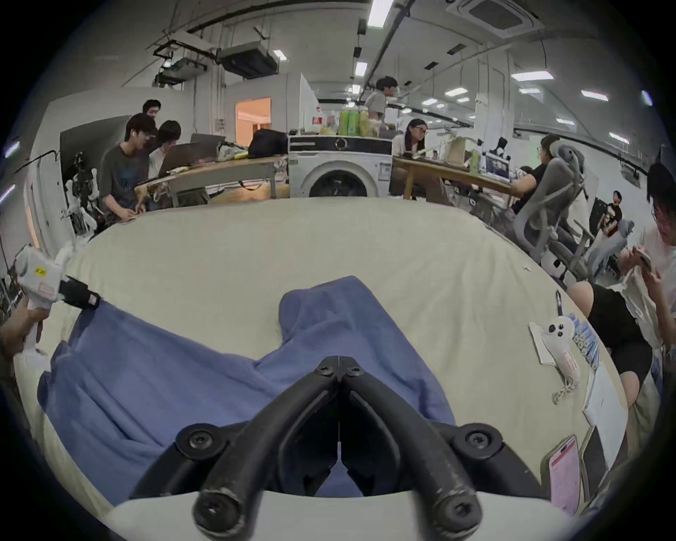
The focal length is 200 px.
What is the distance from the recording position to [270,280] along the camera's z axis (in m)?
0.325

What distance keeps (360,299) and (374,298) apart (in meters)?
0.021

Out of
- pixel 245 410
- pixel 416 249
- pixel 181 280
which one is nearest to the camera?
pixel 245 410

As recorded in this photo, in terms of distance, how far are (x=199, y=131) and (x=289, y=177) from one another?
5514mm

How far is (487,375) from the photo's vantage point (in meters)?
0.183

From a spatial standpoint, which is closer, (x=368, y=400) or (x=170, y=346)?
(x=368, y=400)

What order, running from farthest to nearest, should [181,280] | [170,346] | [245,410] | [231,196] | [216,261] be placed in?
[231,196] → [216,261] → [181,280] → [170,346] → [245,410]

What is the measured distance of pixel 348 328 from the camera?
225mm

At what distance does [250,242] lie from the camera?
43.8 centimetres

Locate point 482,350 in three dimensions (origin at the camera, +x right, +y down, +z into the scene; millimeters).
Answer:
(198, 109, 213)

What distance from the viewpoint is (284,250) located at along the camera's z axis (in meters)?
0.409

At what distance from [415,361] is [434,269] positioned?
23.3 centimetres

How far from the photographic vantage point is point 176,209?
747 mm

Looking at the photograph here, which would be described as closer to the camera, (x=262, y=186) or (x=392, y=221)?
(x=392, y=221)

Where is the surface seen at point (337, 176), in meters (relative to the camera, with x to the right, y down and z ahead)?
(-0.003, -0.541, 1.069)

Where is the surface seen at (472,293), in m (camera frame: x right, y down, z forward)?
(0.243, 0.041, 0.309)

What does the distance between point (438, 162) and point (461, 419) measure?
1273 millimetres

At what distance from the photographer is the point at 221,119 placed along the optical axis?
400.6 cm

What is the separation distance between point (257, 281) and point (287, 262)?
7.3 centimetres

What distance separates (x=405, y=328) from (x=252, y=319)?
0.681 ft

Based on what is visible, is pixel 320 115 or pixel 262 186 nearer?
pixel 320 115

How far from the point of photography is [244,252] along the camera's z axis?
0.400 m

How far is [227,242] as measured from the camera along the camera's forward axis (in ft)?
1.445
